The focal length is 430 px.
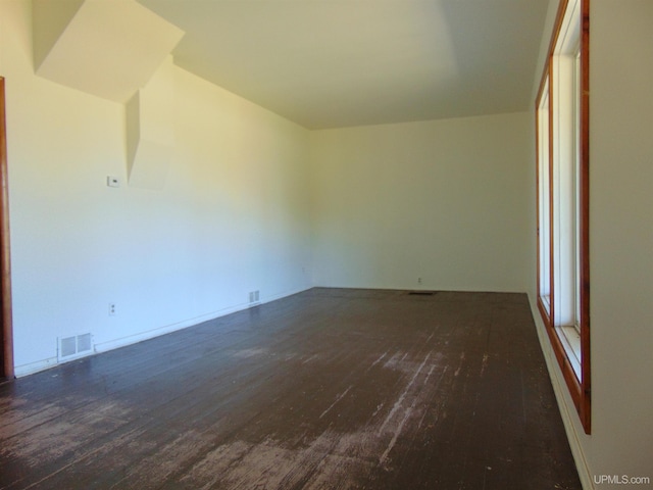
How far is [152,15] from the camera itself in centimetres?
341

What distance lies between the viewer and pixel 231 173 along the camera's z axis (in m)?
5.50

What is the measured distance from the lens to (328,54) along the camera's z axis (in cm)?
424

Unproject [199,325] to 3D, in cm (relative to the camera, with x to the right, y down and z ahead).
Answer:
(-143, 90, 479)

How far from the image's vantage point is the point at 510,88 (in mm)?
5391

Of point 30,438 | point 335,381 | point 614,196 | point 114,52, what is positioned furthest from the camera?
point 114,52

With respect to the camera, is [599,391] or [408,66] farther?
[408,66]

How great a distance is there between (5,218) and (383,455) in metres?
3.03

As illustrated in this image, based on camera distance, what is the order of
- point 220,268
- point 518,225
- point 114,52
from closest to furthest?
point 114,52
point 220,268
point 518,225

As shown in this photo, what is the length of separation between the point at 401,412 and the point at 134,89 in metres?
3.54

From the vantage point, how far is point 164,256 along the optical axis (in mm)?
4453

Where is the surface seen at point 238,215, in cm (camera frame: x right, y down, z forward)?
(-117, -38, 563)

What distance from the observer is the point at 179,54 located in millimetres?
4227

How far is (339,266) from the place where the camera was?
7750mm

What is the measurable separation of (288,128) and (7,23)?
4.30 meters

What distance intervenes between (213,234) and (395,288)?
137 inches

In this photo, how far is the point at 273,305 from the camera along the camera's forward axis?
600 centimetres

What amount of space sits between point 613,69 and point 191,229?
4266mm

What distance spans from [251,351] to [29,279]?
179 cm

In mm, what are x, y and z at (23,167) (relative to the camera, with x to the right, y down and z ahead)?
(-2258, -575, 3176)

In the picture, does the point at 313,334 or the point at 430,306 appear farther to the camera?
the point at 430,306

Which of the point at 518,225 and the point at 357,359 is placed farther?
the point at 518,225

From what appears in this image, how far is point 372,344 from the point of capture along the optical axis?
380 cm
